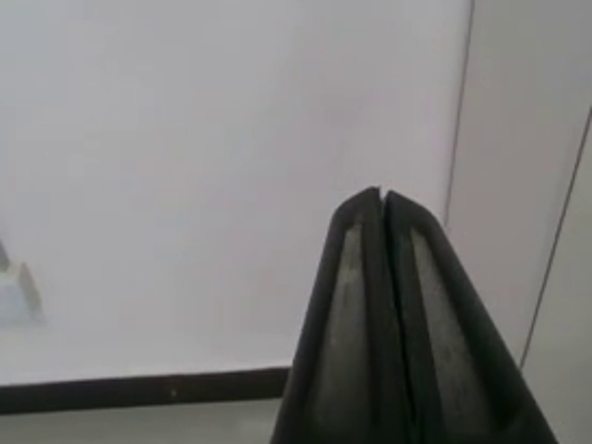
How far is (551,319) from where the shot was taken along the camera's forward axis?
0.631 meters

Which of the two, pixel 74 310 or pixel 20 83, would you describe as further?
pixel 74 310

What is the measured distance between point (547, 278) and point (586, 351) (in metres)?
0.127

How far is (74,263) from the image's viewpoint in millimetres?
952

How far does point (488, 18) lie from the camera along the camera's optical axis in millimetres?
698

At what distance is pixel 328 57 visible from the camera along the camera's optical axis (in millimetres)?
794

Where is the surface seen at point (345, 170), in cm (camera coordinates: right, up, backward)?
(6.1, 6.4, -88.4)

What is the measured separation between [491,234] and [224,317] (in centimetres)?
44.4

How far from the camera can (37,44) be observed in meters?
0.770

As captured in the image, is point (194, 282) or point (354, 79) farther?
point (194, 282)

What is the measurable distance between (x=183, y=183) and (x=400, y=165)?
0.270 meters

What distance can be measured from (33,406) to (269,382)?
37.7cm

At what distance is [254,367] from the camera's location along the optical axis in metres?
1.105

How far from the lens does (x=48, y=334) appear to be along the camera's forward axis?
3.389 ft

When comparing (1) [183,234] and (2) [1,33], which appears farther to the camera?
(1) [183,234]

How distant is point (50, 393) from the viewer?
110.1 centimetres

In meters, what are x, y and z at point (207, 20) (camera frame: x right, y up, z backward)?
(-0.096, 0.214, -0.764)

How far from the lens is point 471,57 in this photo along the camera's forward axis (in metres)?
0.767

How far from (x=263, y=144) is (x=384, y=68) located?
0.556 ft

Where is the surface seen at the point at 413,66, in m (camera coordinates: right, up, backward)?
(0.132, 0.177, -0.804)

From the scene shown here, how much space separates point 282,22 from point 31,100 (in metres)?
0.296
